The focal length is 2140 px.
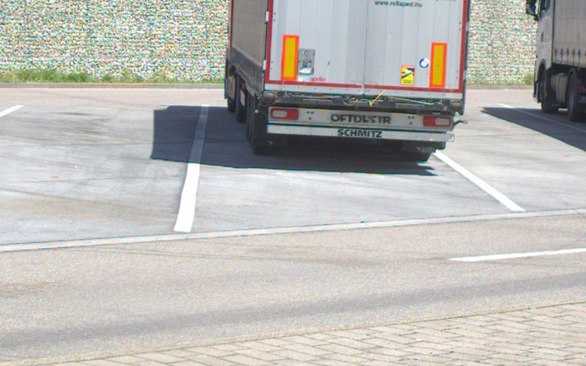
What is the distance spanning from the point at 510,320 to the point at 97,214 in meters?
9.27

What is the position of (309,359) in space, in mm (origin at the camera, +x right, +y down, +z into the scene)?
(76, 813, 9952)

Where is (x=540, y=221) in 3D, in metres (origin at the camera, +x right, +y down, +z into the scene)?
(2.47, 0.37, 21.41)

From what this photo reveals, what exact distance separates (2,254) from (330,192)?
7.27 metres

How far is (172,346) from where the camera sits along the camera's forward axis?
1109cm

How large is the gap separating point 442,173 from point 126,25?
27.2 meters

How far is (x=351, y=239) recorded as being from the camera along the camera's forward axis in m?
18.7

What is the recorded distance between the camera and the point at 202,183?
2416 centimetres

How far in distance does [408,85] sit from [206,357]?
17.0 m

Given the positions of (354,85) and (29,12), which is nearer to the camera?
(354,85)

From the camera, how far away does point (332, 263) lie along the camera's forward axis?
16.2 m

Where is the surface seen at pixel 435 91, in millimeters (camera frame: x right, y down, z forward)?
(1779, -1134, 26827)

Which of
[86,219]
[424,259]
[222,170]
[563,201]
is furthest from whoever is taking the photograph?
[222,170]

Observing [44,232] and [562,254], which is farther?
[44,232]

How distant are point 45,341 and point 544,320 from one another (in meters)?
2.66

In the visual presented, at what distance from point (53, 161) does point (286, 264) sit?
1080 centimetres

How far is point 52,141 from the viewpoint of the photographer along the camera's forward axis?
1169 inches

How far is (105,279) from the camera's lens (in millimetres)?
14765

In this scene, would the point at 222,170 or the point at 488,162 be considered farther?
the point at 488,162

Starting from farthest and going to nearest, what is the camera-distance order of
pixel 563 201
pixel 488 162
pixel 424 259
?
1. pixel 488 162
2. pixel 563 201
3. pixel 424 259

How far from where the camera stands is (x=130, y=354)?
35.1 feet

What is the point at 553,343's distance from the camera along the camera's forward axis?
35.7ft

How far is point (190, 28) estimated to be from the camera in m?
54.9
